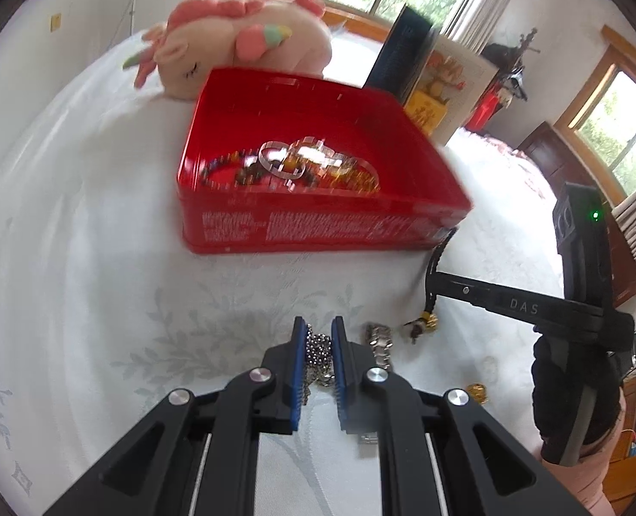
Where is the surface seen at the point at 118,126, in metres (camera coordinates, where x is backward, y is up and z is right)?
(-0.235, 0.171, -0.257)

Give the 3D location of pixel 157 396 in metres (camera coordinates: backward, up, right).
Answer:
(-0.126, -0.087, -0.101)

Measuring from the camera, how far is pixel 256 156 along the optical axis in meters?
0.25

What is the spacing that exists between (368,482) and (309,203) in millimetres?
197

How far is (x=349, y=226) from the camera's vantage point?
0.646 ft

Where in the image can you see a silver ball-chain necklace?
[319, 353]

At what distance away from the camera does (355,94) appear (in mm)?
316

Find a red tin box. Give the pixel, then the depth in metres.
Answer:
[316, 221], 0.183 metres

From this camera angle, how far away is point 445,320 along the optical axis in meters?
0.22

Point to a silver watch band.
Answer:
(379, 345)

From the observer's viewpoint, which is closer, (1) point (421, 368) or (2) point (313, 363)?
(2) point (313, 363)

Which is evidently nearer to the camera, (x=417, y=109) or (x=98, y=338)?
(x=98, y=338)

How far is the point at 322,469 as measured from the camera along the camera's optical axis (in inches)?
5.12

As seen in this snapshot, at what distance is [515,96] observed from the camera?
1.51 meters

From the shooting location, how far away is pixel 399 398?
6.4 cm

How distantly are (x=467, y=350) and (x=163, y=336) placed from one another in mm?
254

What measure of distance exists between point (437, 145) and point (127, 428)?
585 millimetres

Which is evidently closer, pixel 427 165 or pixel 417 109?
pixel 427 165

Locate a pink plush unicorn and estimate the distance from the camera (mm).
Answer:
(230, 45), 237 mm

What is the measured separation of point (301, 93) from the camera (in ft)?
0.99

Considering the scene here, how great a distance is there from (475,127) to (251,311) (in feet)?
8.30
